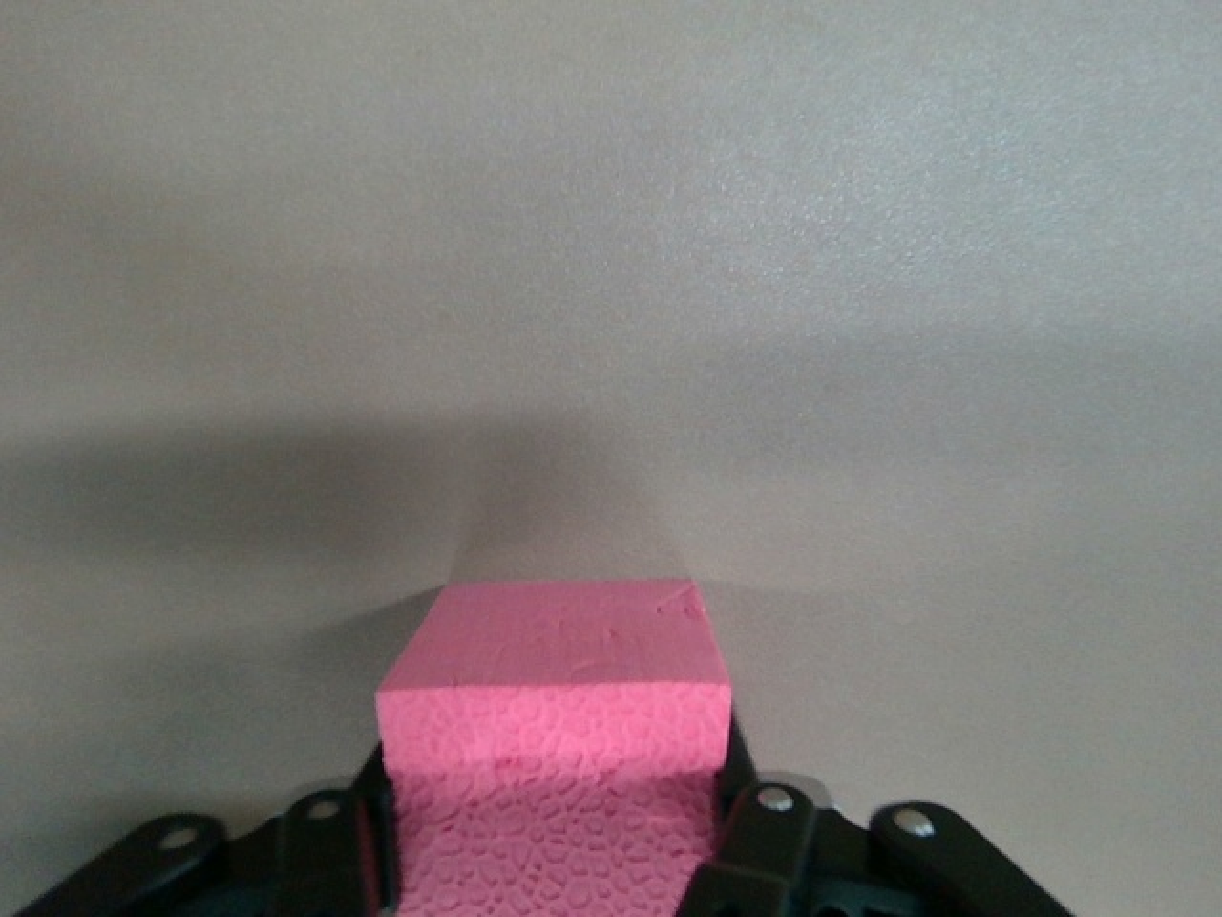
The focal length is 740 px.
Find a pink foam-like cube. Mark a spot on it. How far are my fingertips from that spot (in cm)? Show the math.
Where the fingertips would meet: pixel (566, 730), depth ≈ 16.4 cm
Pink foam-like cube: pixel (554, 715), depth ≈ 12.1 cm
Forward = object depth - fingertip depth = 12.1 - 16.4 = -4.3 cm
Right of the fingertips ≈ 0.1 cm
Down from the fingertips ≈ -1.8 cm
Total distance = √(forward² + right² + down²) = √((-4.3)² + 0.1² + (-1.8)²) = 4.7 cm
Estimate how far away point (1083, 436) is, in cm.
17.6
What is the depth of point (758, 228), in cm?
16.6
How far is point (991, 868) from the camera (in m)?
0.10
